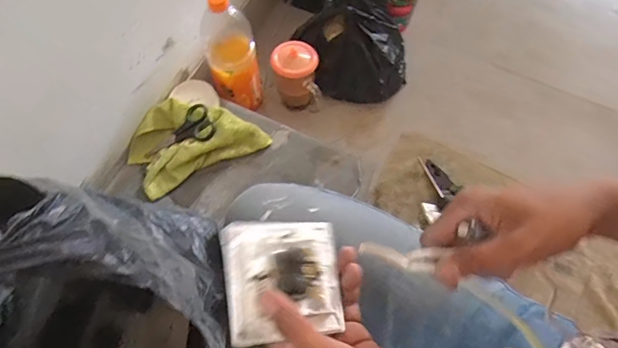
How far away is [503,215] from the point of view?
1.092 ft

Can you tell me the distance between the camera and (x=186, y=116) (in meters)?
0.73

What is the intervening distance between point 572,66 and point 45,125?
1065 mm

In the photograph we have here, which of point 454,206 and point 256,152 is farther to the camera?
point 256,152

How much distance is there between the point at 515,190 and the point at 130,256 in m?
0.67

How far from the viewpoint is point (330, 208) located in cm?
53.3

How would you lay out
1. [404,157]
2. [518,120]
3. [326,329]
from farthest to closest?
[518,120], [404,157], [326,329]

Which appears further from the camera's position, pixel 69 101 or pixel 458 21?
pixel 458 21

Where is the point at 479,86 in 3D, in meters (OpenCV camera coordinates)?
(0.349, -0.179, 0.934)

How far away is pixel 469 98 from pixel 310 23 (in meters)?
0.36

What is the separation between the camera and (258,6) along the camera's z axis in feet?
3.07

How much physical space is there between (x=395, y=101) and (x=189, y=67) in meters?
0.40

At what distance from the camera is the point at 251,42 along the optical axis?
2.516 feet

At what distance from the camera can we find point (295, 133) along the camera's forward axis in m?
0.75

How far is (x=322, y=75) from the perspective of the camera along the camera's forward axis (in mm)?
895

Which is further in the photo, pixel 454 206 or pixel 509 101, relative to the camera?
pixel 509 101

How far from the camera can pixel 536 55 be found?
997 millimetres

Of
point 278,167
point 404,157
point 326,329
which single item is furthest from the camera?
point 404,157

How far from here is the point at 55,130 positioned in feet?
2.45

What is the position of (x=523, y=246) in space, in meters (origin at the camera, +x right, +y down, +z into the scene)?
(0.151, 0.051, 0.321)

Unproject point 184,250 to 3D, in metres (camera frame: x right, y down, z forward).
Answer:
(-0.155, 0.095, 0.567)

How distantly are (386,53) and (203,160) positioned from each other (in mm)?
402

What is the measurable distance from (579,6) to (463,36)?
0.929 ft
